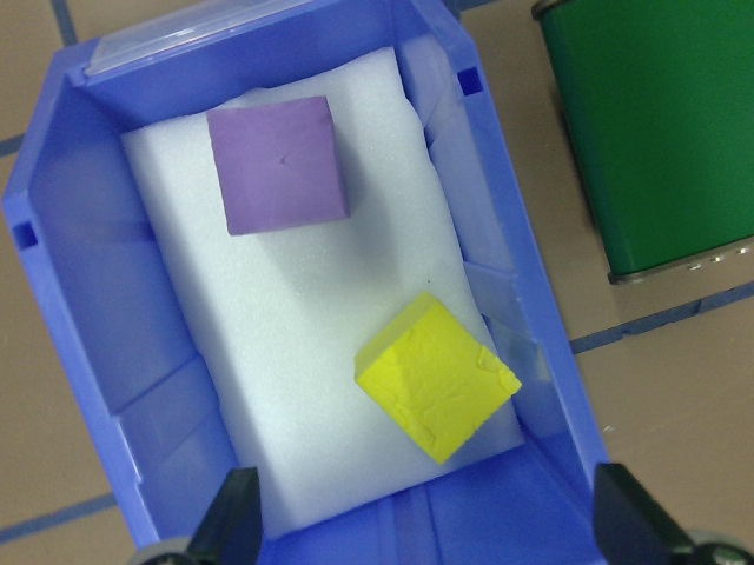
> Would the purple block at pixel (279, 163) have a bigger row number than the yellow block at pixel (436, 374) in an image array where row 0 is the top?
no
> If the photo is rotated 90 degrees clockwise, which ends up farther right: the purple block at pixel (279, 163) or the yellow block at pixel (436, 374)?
the purple block
